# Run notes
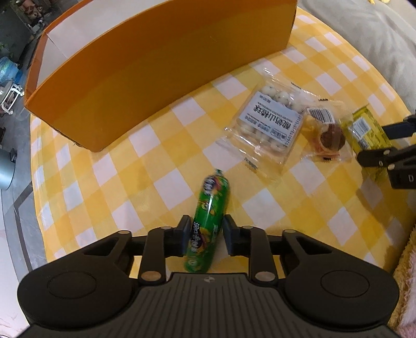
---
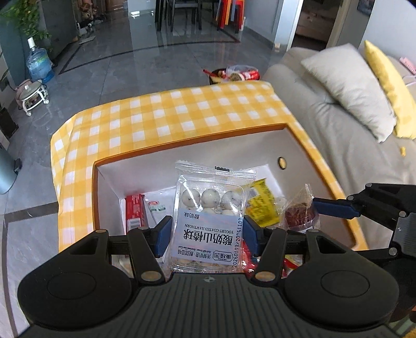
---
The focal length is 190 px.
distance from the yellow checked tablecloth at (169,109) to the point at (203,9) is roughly 4.109 m
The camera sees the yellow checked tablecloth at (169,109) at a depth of 0.461 m.
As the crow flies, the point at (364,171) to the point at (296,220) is 0.461 m.
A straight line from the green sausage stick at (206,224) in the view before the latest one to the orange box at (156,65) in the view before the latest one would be 0.143 m long.
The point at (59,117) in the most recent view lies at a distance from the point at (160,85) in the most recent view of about 0.788 m.
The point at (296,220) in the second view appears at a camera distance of 0.184 m.
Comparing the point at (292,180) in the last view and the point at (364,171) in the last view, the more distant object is the point at (364,171) in the last view.
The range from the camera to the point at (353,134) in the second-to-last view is 0.163 m.
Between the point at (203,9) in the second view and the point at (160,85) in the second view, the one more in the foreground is the point at (160,85) in the second view.
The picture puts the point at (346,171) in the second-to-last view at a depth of 0.168 m.
